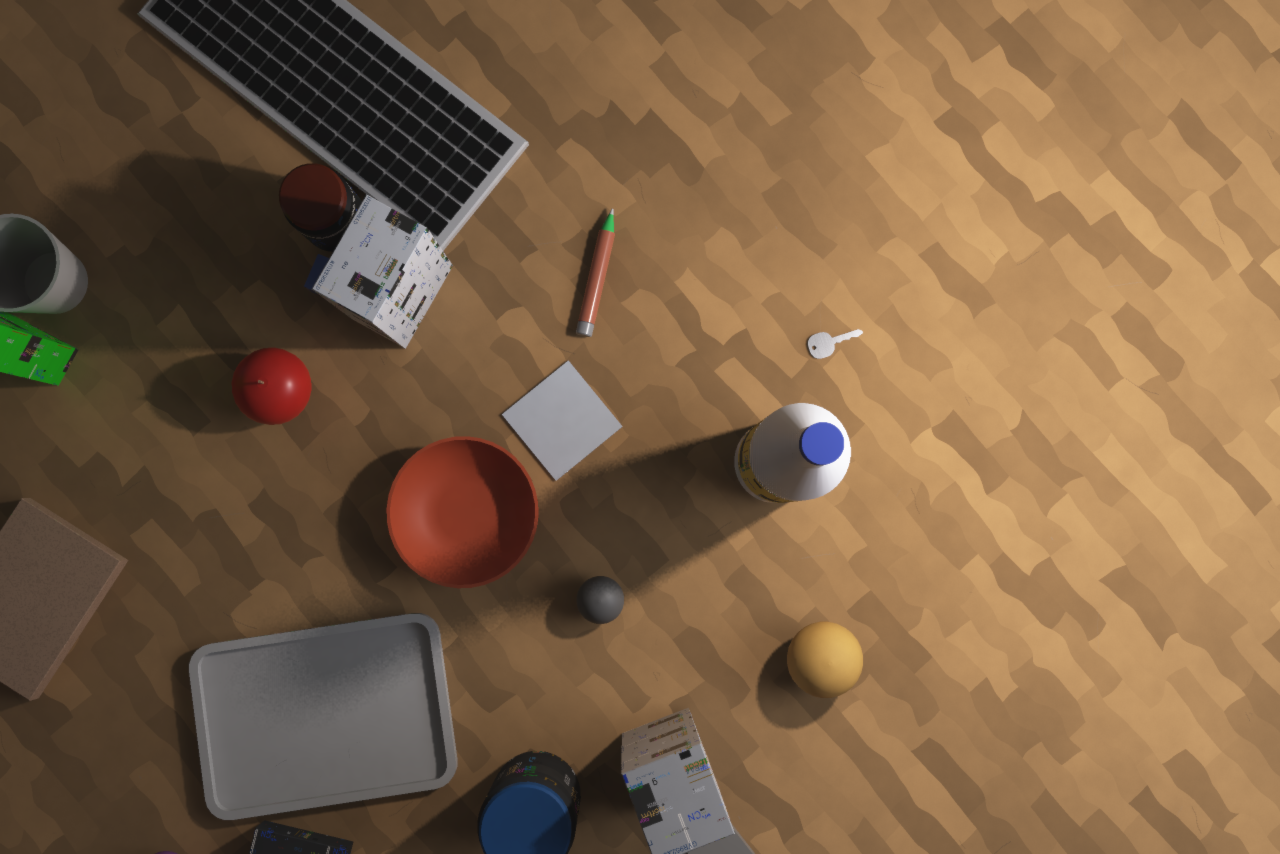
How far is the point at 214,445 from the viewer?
124.6 cm

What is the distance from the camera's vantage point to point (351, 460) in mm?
1247

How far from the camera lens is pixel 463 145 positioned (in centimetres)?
125.1

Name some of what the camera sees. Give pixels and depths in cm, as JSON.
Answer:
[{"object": "jar", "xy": [530, 807], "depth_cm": 108.2}, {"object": "bottle", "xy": [793, 455], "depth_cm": 100.3}]

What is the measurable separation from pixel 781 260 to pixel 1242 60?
1.557ft

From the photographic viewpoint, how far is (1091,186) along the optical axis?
127.2 cm

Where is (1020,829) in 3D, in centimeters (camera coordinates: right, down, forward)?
(34.3, 36.3, 123.1)

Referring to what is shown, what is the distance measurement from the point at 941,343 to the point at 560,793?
1.740 ft

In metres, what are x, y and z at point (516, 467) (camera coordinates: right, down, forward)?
(-0.110, 0.036, 1.218)

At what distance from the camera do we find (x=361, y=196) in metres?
1.264

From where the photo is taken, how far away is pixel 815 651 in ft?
3.862

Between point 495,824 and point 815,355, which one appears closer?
point 495,824

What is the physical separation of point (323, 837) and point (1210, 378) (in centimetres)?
90.7

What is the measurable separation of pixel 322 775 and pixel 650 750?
1.076ft

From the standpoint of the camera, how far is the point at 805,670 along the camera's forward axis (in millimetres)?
1180

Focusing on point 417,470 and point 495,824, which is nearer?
point 495,824

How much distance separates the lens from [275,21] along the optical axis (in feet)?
4.123
